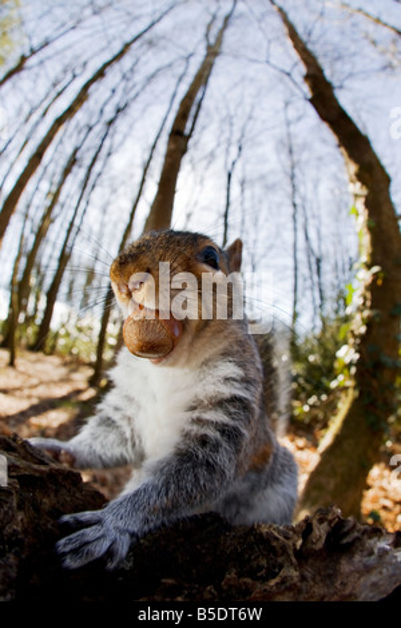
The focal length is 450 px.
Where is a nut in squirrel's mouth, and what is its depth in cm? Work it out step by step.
Pixel: (151, 333)
Endpoints: (123, 326), (178, 340)
Size in the image = sqrt((178 - 123)^2 + (340 - 326)^2) = 57 px
Actual size ≈ 2.3 cm
Distance from the camera = focal length * actual size / size in the image = 450 * 2.3 / 57 = 18.2 cm
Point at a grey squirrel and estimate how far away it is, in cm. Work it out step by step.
Pixel: (178, 409)
Endpoints: (170, 521), (191, 233)
Size in the image = sqrt((191 - 170)^2 + (521 - 233)^2) = 289 px
Actual size ≈ 14.8 cm
Distance from the camera = focal length * actual size / size in the image = 450 * 14.8 / 289 = 23.0 cm
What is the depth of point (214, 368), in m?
0.234
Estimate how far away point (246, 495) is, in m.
0.259
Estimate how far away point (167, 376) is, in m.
0.247
